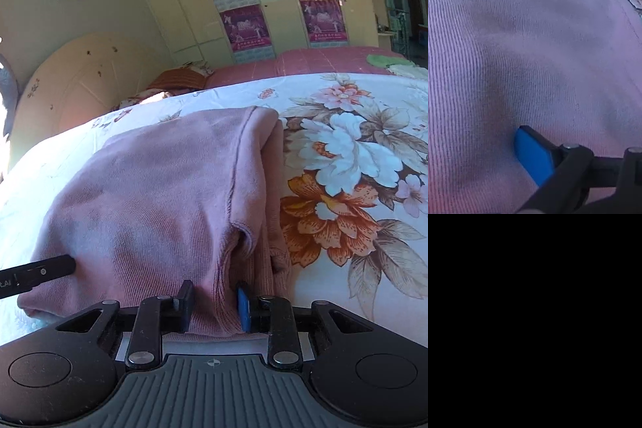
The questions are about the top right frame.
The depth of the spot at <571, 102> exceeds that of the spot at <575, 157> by 8.4 centimeters.
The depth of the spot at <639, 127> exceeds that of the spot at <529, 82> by 4.0 centimeters.
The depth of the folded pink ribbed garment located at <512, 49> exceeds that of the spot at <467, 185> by 4.8 centimeters.
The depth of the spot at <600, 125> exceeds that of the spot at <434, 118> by 5.9 centimeters.
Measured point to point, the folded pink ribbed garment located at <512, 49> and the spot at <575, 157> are 9.4 centimeters apart.
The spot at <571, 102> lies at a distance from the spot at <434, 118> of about 8.8 centimeters.
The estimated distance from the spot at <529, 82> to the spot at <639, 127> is 9.5 centimeters.
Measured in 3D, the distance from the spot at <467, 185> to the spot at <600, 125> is 9.7 centimeters.
